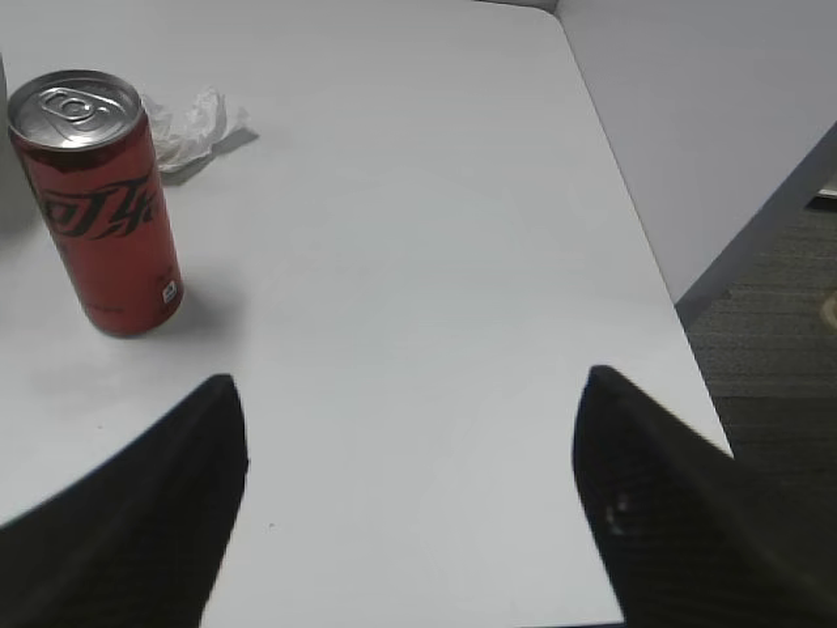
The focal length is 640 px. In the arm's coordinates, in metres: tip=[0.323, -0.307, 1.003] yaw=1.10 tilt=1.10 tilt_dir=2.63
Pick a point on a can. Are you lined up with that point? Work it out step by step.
Can: pixel (80, 134)
Where the gripper would land if lowered straight down: below the image
Gap right in the image ≈ -0.131 m
Gap up in the image ≈ 0.169 m
Image right, in the arm's axes = (cos(yaw), sin(yaw)) = (cos(1.10), sin(1.10)) = (0.454, 0.891)
Image up, in the arm's axes = (-sin(yaw), cos(yaw)) = (-0.891, 0.454)
Move = gap right × image right + gap up × image up = -0.131 × (0.454, 0.891) + 0.169 × (-0.891, 0.454) = (-0.210, -0.040) m
Goal = tip + move = (0.323, -0.307) + (-0.210, -0.040) = (0.113, -0.347) m
Length of the move = √((-0.210)² + (-0.040)²) = 0.214 m
Lined up (within 0.02 m)? 0.214 ≥ 0.02, so no
